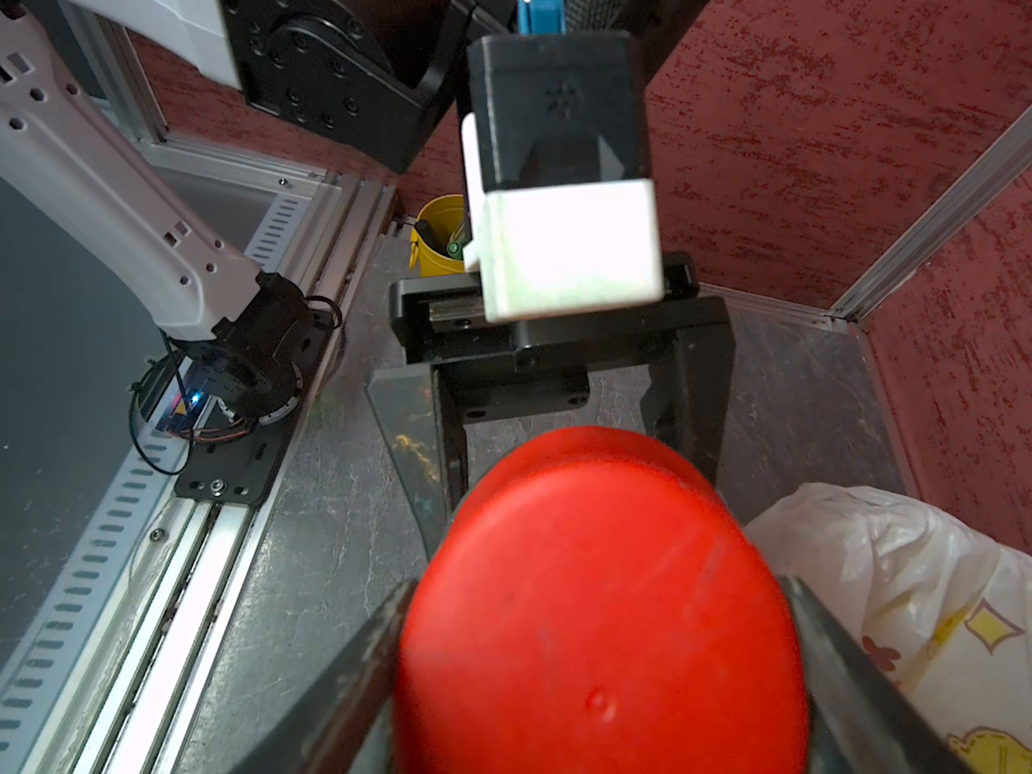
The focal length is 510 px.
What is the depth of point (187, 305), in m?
0.34
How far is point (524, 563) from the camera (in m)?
0.07
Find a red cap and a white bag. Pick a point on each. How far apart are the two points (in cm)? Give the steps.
Red cap: pixel (601, 649), depth ~ 7.2 cm
White bag: pixel (972, 624), depth ~ 26.4 cm
Difference across the image ~ 22.3 cm
Depth difference = 26.4 - 7.2 = 19.2 cm
Distance = sqrt(difference across the image**2 + depth difference**2) = sqrt(22.3**2 + 19.2**2) = 29.4 cm
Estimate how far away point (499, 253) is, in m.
0.10
